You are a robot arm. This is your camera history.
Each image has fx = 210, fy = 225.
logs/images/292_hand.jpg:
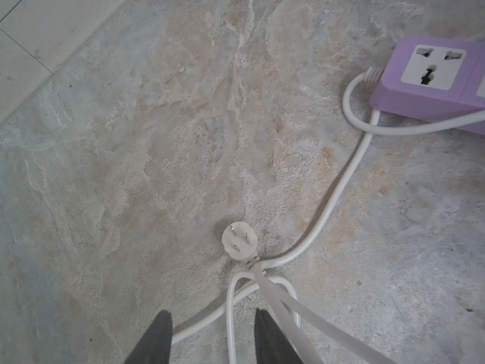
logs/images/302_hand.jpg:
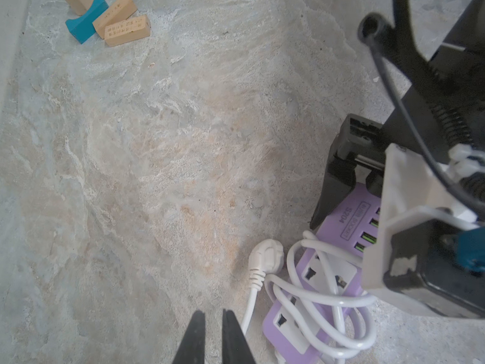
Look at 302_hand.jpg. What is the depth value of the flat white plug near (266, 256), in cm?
22.1 cm

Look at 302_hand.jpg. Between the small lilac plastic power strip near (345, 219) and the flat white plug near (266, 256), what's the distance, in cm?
7.9 cm

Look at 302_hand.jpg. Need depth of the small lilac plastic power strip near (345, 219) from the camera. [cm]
19.5 cm

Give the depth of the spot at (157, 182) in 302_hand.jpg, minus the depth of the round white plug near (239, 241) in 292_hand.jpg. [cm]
5.9 cm

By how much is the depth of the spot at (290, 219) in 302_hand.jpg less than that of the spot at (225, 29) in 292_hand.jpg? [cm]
4.4 cm

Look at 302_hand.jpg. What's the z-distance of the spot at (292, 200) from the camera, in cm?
26.0 cm

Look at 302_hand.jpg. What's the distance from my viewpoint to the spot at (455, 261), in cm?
10.5 cm

